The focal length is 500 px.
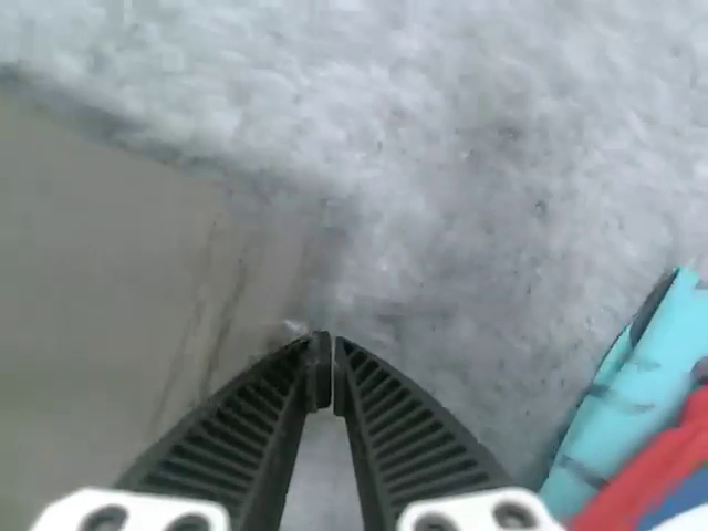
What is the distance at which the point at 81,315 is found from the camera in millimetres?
126

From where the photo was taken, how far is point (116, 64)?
0.13 metres

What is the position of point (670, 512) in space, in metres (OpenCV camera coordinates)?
(0.075, 0.061, 0.122)

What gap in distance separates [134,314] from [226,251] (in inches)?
1.11

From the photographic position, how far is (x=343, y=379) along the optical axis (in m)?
0.12

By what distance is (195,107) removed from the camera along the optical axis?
13.5 cm

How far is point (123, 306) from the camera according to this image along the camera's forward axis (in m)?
0.13

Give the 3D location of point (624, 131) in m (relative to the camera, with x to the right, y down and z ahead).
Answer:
(0.089, -0.046, 0.172)

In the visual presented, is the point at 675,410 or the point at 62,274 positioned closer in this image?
the point at 62,274

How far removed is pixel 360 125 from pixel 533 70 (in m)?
0.06

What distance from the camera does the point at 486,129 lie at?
0.16 metres

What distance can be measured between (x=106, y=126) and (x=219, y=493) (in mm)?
97

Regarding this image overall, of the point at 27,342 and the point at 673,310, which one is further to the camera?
the point at 673,310

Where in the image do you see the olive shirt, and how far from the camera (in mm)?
[111,278], 128 mm

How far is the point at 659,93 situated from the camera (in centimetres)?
17.7

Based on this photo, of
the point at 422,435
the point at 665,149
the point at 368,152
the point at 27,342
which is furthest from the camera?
the point at 665,149

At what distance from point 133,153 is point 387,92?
73 mm

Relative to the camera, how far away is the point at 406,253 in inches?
5.92
